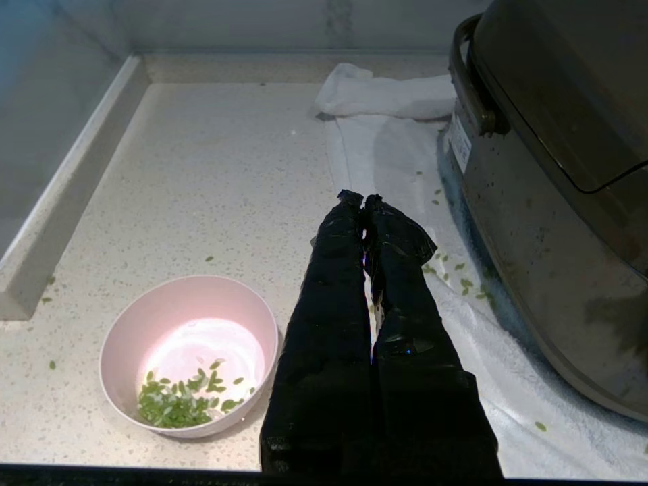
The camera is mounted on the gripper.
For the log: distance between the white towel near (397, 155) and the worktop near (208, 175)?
8.5 in

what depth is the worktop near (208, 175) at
19.2 in

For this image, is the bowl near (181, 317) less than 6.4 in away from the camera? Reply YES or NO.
NO

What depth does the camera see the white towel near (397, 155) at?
20.0 in

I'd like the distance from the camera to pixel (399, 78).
24.1 in

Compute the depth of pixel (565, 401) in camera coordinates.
12.2 in

